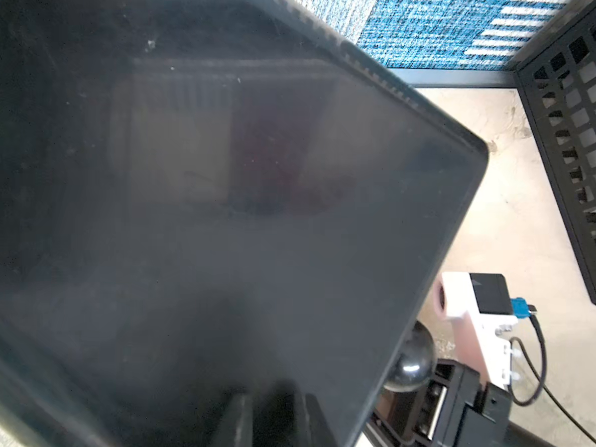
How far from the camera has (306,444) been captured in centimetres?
7.6

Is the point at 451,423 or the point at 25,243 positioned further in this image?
the point at 451,423

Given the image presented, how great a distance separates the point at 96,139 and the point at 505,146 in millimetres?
381

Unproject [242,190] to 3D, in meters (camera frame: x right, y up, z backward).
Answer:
(-0.020, 0.011, -0.117)

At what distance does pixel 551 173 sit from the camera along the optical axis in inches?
14.37

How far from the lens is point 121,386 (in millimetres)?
85

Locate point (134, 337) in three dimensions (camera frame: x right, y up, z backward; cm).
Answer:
(-4.5, -2.9, -9.0)

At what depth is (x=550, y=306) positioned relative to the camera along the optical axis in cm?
32.7

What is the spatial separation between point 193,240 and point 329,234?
0.048 meters

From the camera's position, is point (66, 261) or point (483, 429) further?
point (483, 429)

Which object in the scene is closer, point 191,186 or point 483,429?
point 191,186

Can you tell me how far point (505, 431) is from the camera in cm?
19.1

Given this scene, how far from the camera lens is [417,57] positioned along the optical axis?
0.399m

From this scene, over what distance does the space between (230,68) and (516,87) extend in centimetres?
37.8

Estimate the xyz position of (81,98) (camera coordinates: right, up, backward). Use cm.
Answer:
(-7.3, 3.9, -11.0)

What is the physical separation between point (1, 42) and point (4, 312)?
84 millimetres

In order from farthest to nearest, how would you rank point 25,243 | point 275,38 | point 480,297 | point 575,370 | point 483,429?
1. point 575,370
2. point 480,297
3. point 483,429
4. point 275,38
5. point 25,243

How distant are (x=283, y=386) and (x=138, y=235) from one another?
0.060 meters

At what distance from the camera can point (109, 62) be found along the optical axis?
0.384 ft

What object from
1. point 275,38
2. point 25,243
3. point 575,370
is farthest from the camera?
point 575,370

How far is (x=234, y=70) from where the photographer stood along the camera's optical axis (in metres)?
0.132

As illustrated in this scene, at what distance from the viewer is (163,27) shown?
0.418 feet

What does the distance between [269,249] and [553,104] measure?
0.416 meters
